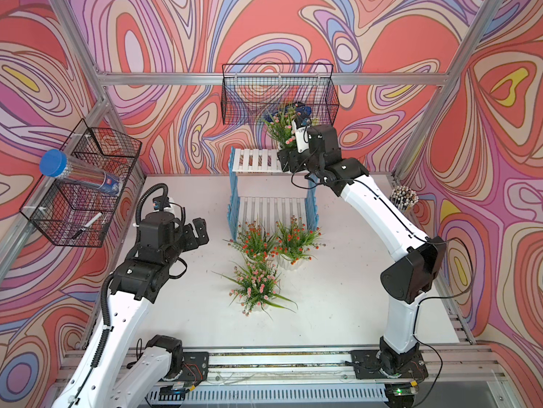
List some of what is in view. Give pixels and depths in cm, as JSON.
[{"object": "blue capped pencil tube", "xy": [74, 171], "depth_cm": 66.3}]
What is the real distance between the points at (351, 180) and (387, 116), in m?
0.648
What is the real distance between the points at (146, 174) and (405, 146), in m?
1.170
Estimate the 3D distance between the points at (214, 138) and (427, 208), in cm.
90.3
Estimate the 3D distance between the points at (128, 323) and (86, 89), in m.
0.794
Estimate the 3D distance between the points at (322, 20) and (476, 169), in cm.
64.9
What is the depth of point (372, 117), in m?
1.058
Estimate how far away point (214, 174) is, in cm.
126.0
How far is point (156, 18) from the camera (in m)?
0.795
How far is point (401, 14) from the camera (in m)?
0.794
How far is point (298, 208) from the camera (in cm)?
108.5
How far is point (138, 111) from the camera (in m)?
1.014
